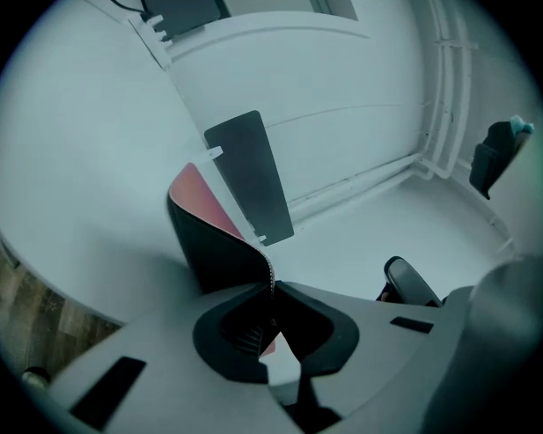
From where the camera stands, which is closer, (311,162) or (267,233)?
(311,162)

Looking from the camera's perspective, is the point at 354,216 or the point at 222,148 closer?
the point at 222,148

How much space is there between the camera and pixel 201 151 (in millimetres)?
411

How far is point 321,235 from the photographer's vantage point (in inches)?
39.68

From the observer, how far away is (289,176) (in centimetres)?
78.8

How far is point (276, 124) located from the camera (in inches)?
22.71

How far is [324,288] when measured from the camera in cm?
85.4

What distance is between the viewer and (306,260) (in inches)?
38.05

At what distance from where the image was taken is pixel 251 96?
46.4 centimetres

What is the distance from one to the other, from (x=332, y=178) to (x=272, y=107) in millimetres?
615

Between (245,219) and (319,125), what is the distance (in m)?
0.679

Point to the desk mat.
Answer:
(212, 246)

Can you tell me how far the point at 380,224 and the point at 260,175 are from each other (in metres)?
1.117

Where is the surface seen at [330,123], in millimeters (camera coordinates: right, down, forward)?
(338, -534, 630)

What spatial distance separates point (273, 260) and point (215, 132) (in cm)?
90.3

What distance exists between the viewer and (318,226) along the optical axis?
3.381 ft

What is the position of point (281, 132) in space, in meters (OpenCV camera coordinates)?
(0.050, -0.431, 0.607)
